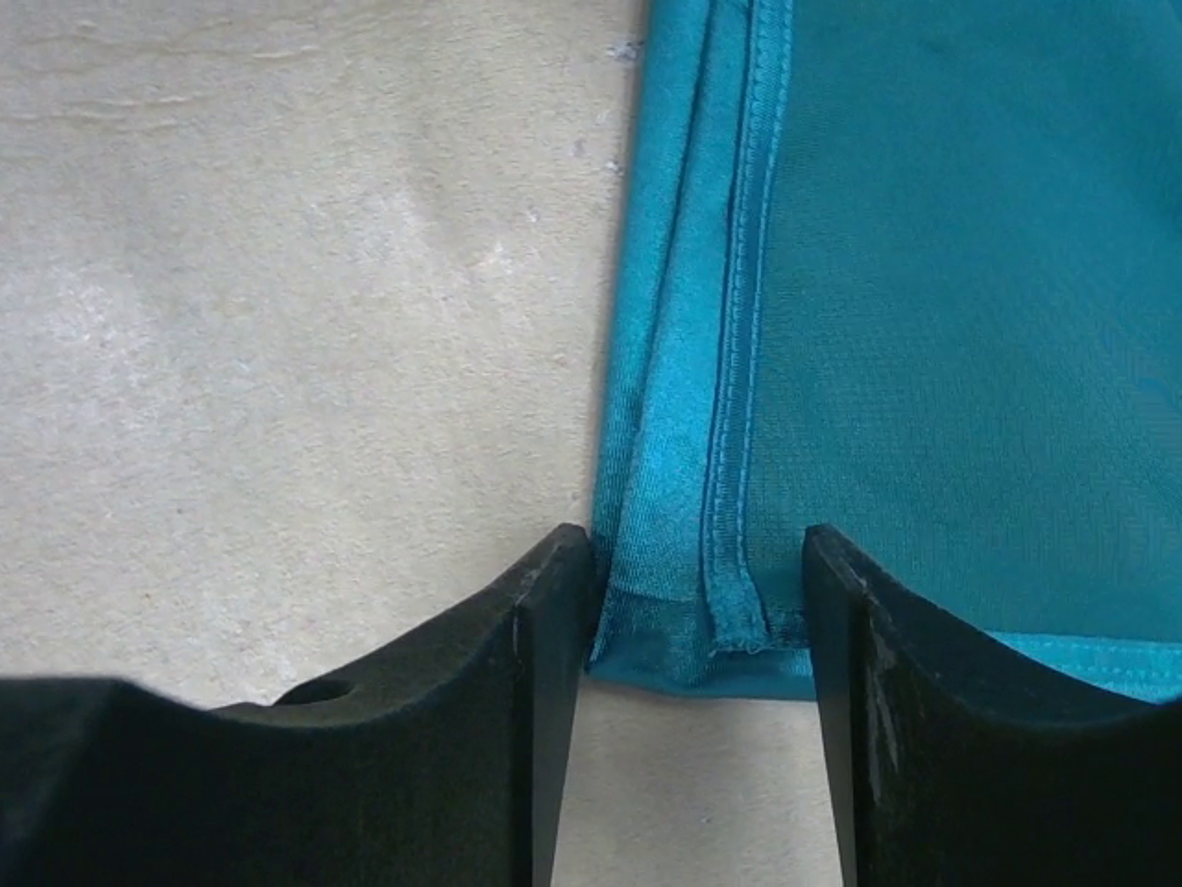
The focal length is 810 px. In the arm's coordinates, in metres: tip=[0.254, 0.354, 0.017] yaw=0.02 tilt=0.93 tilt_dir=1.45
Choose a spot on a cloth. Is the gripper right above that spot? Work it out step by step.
Cloth: at (1044, 309)
Where the gripper would land: (694, 538)
Error right in the picture ≈ 0.075 m
Error up in the picture ≈ 0.047 m
Picture right, in the arm's axes = (cos(yaw), sin(yaw)) = (cos(0.02), sin(0.02)) = (1.000, 0.020)
Picture up, in the arm's axes = (-sin(yaw), cos(yaw)) = (-0.020, 1.000)
Move = error right * picture right + error up * picture up = 0.075 * (1.000, 0.020) + 0.047 * (-0.020, 1.000) = (0.074, 0.049) m
Goal = tip + move = (0.254, 0.354) + (0.074, 0.049) = (0.328, 0.403) m
Length of the move = sqrt(0.074^2 + 0.049^2) = 0.089 m
Lined up (within 0.02 m)? 0.089 >= 0.02, so no
